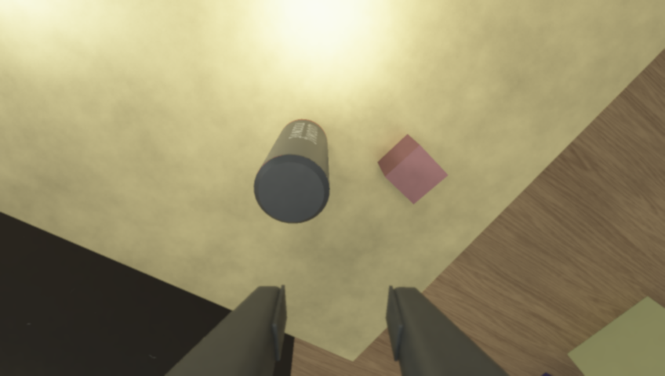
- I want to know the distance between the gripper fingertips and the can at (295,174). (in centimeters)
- ~11.9 cm
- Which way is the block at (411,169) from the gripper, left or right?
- right
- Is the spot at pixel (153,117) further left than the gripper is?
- yes
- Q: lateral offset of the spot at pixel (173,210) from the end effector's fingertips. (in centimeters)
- 19.3 cm left
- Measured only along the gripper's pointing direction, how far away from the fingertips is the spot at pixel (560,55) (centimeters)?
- ~25.8 cm
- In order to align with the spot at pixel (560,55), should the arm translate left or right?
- right
